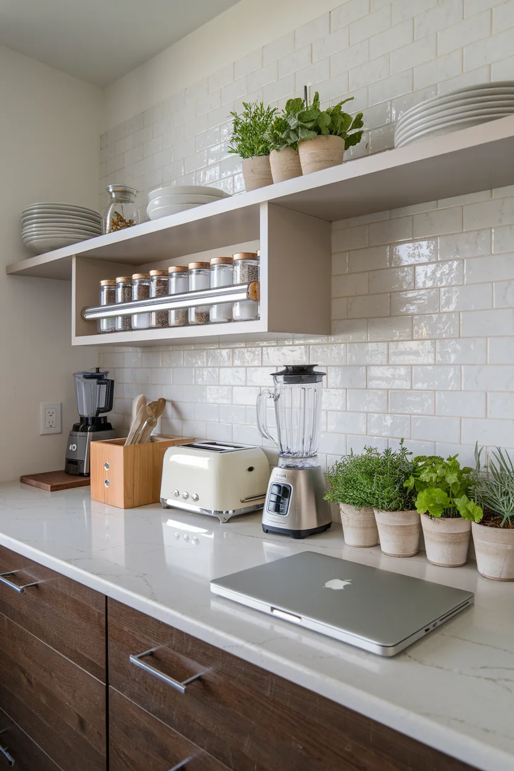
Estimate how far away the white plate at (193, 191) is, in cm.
184.9
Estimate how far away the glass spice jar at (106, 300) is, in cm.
214.6
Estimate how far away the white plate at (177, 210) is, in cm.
186.1
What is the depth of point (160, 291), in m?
1.92
